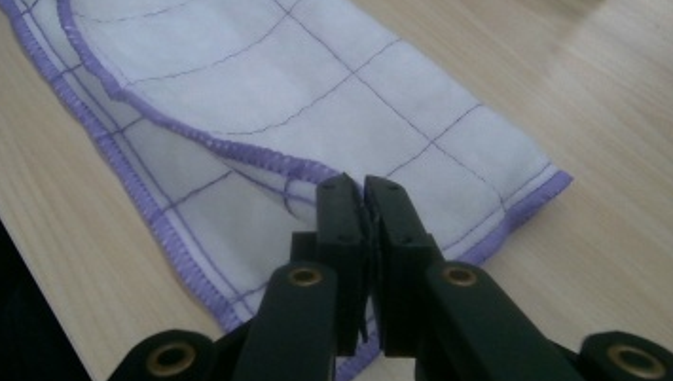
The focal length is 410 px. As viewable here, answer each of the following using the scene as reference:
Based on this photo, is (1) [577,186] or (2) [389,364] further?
(1) [577,186]

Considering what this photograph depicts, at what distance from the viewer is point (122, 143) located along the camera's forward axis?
0.547 ft

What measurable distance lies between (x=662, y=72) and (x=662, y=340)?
0.144 m

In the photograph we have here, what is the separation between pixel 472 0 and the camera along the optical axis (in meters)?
0.233

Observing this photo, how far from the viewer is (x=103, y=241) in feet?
0.485

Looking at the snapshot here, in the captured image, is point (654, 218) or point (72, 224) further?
point (654, 218)

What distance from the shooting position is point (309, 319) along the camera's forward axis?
6.0 centimetres

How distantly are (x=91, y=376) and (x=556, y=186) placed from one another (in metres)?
0.186

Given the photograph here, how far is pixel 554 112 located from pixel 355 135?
0.098 meters

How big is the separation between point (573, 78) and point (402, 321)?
190mm

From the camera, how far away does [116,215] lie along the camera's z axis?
153 millimetres

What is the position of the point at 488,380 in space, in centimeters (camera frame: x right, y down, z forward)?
(1.8, 2.3, 5.1)

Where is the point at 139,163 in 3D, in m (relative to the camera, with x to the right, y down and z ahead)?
(-0.080, -0.011, 0.164)

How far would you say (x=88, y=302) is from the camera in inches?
5.42

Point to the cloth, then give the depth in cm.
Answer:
[277,59], 19.7 cm

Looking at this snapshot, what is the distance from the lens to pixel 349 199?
0.096 metres

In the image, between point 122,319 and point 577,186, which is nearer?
point 122,319

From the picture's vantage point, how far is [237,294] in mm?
133
